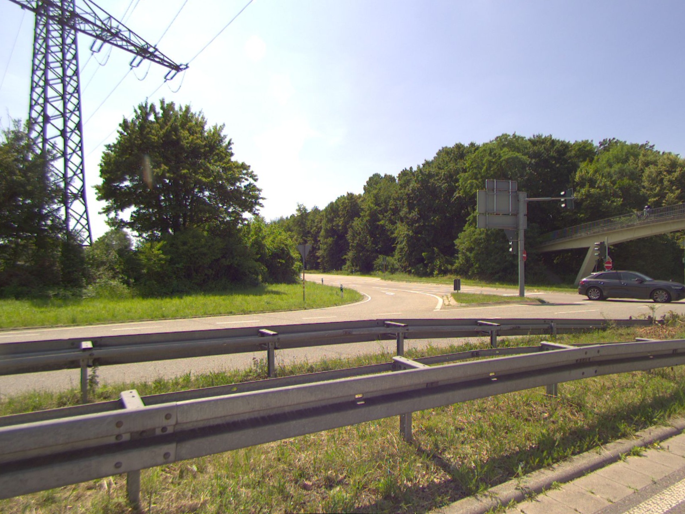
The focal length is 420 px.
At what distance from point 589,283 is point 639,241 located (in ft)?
98.4

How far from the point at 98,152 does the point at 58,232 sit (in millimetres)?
8739

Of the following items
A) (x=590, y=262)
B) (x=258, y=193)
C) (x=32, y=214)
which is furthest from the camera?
(x=590, y=262)

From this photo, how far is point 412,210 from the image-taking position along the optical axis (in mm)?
67726

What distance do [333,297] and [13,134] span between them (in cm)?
1733

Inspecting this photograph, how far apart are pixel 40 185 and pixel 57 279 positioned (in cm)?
438

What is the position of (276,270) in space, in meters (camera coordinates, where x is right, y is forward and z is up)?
(-5.82, 37.20, -1.14)

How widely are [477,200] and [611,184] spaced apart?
42204mm

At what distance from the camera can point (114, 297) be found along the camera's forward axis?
17259mm

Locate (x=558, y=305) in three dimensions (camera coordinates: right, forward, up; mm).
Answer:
(8991, 17738, -1957)

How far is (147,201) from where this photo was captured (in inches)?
1032

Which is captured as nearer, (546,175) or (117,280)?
(117,280)

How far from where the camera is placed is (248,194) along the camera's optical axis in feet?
90.4

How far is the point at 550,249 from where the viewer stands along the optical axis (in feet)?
190

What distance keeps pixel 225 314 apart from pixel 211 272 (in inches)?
394

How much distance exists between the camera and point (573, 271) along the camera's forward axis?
52.1 meters

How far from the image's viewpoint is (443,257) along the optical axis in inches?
2481

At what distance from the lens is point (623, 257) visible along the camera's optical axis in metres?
47.6

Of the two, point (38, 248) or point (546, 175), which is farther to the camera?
point (546, 175)

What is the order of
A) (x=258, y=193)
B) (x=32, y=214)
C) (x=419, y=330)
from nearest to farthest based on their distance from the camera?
(x=419, y=330) → (x=32, y=214) → (x=258, y=193)

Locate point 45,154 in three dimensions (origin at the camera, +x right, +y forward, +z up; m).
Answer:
(-15.04, 21.10, 4.96)

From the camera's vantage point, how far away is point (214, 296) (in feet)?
64.5
